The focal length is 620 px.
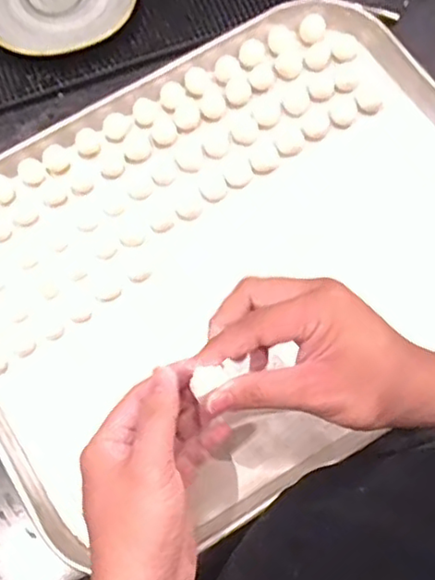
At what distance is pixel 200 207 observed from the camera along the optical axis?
21.41 inches

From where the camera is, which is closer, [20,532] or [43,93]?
[20,532]

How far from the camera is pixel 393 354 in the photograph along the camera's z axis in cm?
36.4

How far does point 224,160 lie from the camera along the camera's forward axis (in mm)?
556

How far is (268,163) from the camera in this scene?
554mm

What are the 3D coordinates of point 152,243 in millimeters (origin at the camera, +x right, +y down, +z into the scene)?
(-55, -39, 531)

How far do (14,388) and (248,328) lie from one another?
21.9cm

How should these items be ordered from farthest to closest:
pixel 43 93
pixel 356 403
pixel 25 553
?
pixel 43 93 → pixel 25 553 → pixel 356 403

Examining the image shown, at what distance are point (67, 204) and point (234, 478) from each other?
0.888ft

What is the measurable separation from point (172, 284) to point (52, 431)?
0.509ft

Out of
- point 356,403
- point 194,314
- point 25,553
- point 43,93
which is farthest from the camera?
point 43,93

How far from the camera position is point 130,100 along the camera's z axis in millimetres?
563

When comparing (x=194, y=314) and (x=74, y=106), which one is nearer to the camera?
(x=194, y=314)

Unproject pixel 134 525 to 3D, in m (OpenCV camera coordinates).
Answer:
(-0.044, 0.125, 0.318)

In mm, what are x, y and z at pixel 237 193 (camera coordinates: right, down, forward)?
(17, -82, 549)

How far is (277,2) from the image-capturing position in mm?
612

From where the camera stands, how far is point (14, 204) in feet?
1.749

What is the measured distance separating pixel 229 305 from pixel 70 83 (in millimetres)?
303

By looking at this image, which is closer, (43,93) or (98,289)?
(98,289)

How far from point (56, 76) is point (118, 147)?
0.306 ft

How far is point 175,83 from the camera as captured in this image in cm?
56.5

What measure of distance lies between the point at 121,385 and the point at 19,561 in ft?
0.505

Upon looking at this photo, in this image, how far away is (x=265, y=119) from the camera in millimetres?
567
